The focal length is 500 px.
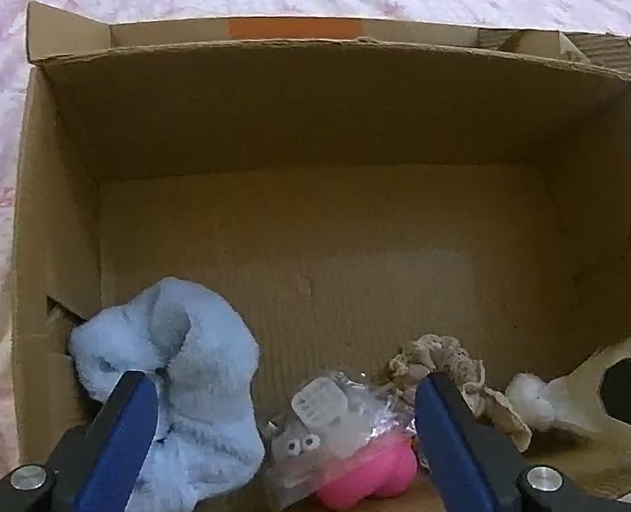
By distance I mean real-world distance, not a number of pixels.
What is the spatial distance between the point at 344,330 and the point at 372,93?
0.373 feet

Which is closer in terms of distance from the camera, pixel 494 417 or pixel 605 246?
pixel 494 417

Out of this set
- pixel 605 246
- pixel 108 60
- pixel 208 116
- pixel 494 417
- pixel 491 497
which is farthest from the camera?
pixel 605 246

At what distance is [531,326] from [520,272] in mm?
33

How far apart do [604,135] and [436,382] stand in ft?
0.68

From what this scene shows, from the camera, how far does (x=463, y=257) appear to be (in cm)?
26.9

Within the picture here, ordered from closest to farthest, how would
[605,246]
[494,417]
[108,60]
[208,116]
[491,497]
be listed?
[491,497] < [108,60] < [208,116] < [494,417] < [605,246]

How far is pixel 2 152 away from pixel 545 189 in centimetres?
36.8

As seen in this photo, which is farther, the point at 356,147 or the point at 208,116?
the point at 356,147

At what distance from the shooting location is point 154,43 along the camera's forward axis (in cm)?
31.0

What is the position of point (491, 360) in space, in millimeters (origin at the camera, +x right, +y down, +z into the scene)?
(95, 57, 253)

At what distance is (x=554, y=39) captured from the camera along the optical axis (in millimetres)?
271

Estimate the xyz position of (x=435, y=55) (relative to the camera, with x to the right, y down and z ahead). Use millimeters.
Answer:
(48, -79, 182)

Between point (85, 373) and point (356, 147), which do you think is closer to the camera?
point (85, 373)

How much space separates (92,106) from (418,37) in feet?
0.86

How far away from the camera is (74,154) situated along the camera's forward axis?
0.20m

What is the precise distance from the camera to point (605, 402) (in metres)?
0.14

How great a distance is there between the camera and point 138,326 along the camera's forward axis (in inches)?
7.33

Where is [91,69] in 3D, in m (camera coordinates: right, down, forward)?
(-0.080, -0.067, 0.157)

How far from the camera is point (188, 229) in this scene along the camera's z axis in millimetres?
246

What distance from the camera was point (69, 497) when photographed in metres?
0.07

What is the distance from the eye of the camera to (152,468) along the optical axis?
0.17m

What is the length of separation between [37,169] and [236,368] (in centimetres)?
10.1
